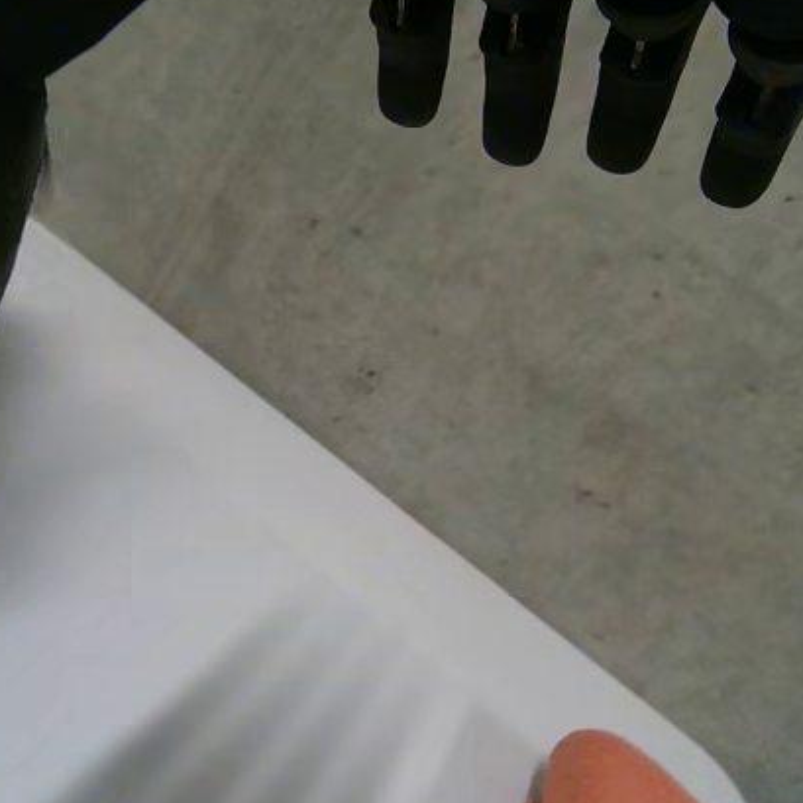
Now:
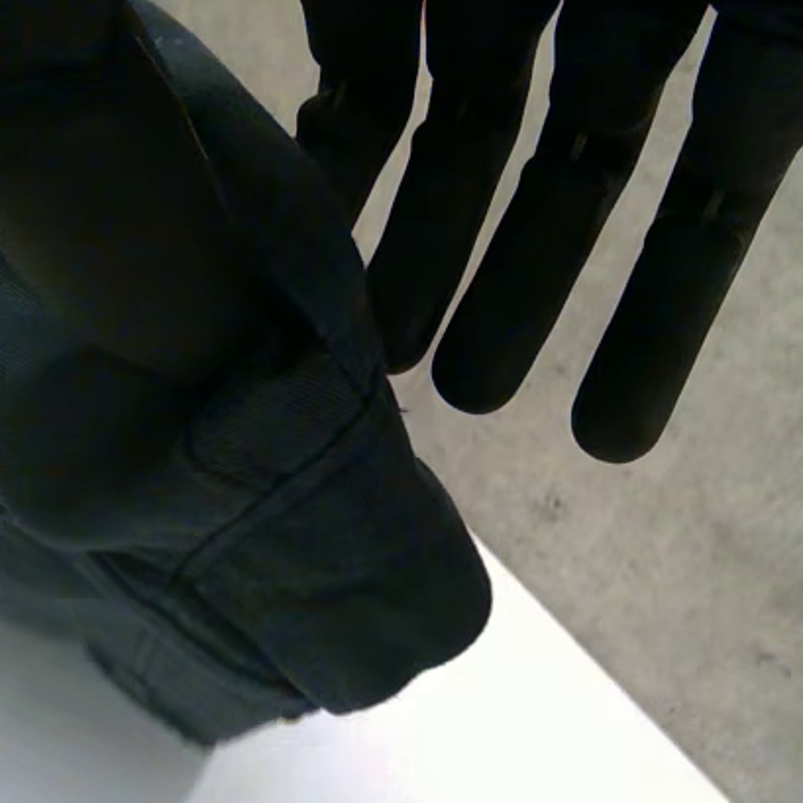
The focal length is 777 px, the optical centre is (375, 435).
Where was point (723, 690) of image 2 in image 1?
[549, 534]
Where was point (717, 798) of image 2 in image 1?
[554, 639]
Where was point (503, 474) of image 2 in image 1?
[312, 351]
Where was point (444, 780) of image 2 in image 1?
[275, 646]
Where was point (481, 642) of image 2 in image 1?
[305, 516]
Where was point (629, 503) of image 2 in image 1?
[441, 362]
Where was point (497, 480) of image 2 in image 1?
[306, 359]
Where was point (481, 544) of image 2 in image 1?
[298, 430]
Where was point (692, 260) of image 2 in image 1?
moved
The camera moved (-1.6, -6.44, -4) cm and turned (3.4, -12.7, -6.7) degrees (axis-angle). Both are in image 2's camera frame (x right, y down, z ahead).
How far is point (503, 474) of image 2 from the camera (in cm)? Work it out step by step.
Same point in image 1: (312, 351)
Lens distortion: small
Corrected for the turn = (312, 351) rotated by (-3.4, 12.7, 6.7) degrees = (492, 400)
Shift in y = 400 - 474 = -74 px
Pixels from centre = 400 - 435 = -35 px
Depth = (focal length * move down - pixels from centre * move ahead) / shift = (777 * (-6.44) - (-35) * (-4)) / (-74) = (-5003.88 - 140) / (-74) = -5143.88 / (-74) = 69.5 cm
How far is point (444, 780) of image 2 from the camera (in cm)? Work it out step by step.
Same point in image 1: (275, 646)
Lens distortion: small
Corrected for the turn = (275, 646) rotated by (-3.4, 12.7, 6.7) degrees = (420, 691)
Shift in y = 691 - 780 = -89 px
Pixels from centre = 691 - 435 = 256 px
Depth = (focal length * move down - pixels from centre * move ahead) / shift = (777 * (-6.44) - 256 * (-4)) / (-89) = (-5003.88 - (-1024)) / (-89) = -3979.88 / (-89) = 44.7 cm
